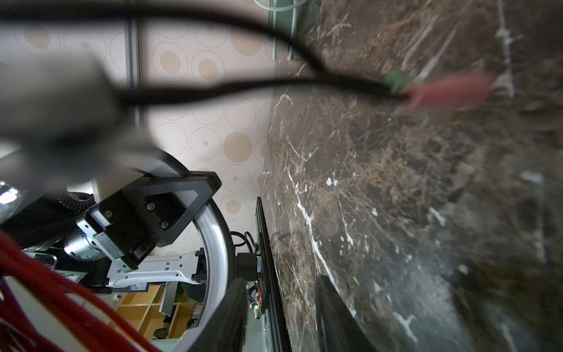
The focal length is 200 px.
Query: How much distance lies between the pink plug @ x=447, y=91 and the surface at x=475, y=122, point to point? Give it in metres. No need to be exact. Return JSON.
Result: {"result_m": 0.02}
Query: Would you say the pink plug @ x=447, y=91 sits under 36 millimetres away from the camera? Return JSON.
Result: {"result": false}
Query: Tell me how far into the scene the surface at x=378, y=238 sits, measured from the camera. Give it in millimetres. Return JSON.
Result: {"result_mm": 118}
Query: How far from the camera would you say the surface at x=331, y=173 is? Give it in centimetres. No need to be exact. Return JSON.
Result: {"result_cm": 18}
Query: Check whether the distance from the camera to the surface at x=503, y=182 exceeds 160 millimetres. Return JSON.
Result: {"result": false}
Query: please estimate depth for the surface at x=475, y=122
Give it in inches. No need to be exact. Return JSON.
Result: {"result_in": 3}
